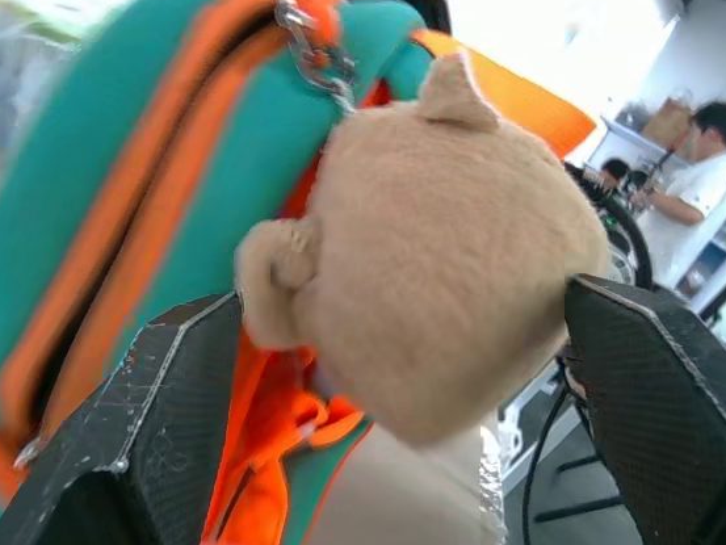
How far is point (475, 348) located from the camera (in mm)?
97

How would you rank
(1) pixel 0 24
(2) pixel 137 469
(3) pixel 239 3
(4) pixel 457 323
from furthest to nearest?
(1) pixel 0 24 > (3) pixel 239 3 > (4) pixel 457 323 > (2) pixel 137 469

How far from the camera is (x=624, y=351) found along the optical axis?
80mm

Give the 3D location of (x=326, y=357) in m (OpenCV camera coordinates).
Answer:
(-0.008, 0.018, 0.109)

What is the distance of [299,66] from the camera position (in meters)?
0.13

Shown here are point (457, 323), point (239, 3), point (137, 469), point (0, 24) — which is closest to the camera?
point (137, 469)

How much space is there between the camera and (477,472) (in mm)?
438

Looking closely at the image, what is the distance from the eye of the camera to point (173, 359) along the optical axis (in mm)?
69

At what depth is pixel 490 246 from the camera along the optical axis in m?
0.10

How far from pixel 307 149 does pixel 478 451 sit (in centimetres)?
41.0

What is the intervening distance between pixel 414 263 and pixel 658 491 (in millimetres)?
51

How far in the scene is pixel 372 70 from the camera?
132mm

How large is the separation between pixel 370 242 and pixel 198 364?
40mm

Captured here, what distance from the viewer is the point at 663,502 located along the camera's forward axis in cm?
7.1

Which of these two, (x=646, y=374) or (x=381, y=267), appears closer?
(x=646, y=374)

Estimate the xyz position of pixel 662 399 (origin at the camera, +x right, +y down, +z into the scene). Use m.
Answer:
(0.040, 0.017, 0.070)

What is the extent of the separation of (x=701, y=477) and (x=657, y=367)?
0.57 inches

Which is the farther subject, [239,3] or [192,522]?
[239,3]

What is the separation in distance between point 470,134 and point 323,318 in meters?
0.05

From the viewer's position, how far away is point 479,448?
18.55 inches

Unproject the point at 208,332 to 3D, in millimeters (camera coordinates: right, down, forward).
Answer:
(-25, 10, 83)

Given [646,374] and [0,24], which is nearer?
[646,374]
